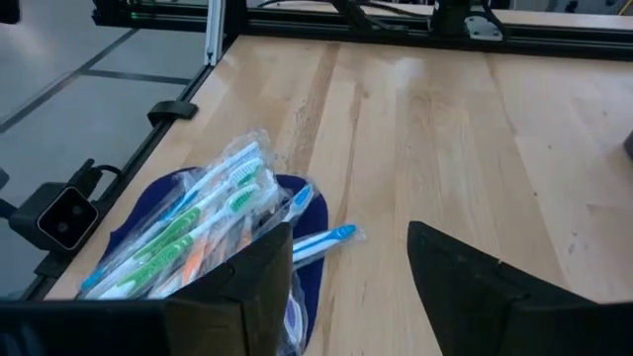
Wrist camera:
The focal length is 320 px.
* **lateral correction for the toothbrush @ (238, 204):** left
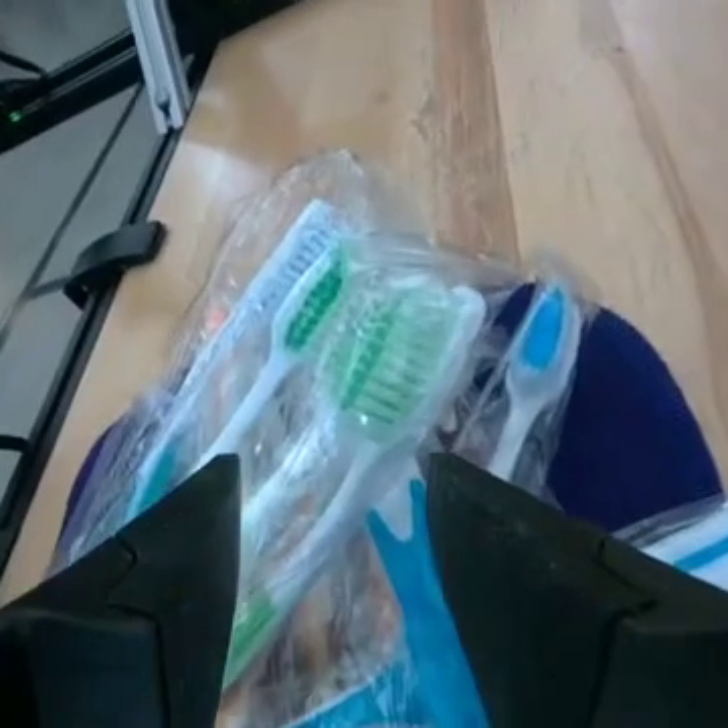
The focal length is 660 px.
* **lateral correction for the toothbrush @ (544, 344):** right
